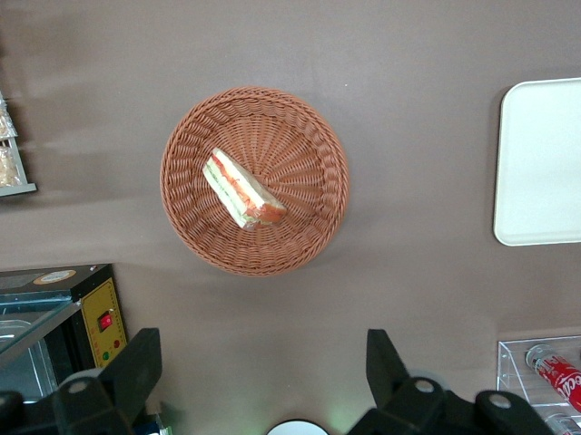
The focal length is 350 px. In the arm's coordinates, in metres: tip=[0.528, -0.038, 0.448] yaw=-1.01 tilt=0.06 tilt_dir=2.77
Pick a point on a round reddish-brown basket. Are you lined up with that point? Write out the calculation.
Round reddish-brown basket: at (309, 136)
Spot straight below the gripper: (295, 202)
Gap right in the picture: about 0.023 m
Gap up in the picture: about 0.106 m
Picture right, in the arm's axes = (cos(yaw), sin(yaw)) = (cos(-1.01), sin(-1.01)) = (0.532, -0.847)
Picture up, in the arm's axes = (-sin(yaw), cos(yaw)) = (0.847, 0.532)
Move = gap right * picture right + gap up * picture up = 0.023 * (0.532, -0.847) + 0.106 * (0.847, 0.532) = (0.102, 0.037) m
Goal = tip + move = (0.528, -0.038) + (0.102, 0.037) = (0.630, -0.001) m
Distance to move = sqrt(0.102^2 + 0.037^2) = 0.109 m
Lined up (within 0.02 m)? 0.109 >= 0.02, so no
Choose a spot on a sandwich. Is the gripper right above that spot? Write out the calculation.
Sandwich: at (242, 190)
Spot straight below the gripper: (295, 202)
Gap right in the picture: about -0.071 m
Gap up in the picture: about 0.029 m
Picture right, in the arm's axes = (cos(yaw), sin(yaw)) = (cos(-1.01), sin(-1.01)) = (0.532, -0.847)
Picture up, in the arm's axes = (-sin(yaw), cos(yaw)) = (0.847, 0.532)
Move = gap right * picture right + gap up * picture up = -0.071 * (0.532, -0.847) + 0.029 * (0.847, 0.532) = (-0.013, 0.076) m
Goal = tip + move = (0.528, -0.038) + (-0.013, 0.076) = (0.515, 0.038) m
Distance to move = sqrt((-0.013)^2 + 0.076^2) = 0.077 m
Lined up (within 0.02 m)? 0.077 >= 0.02, so no
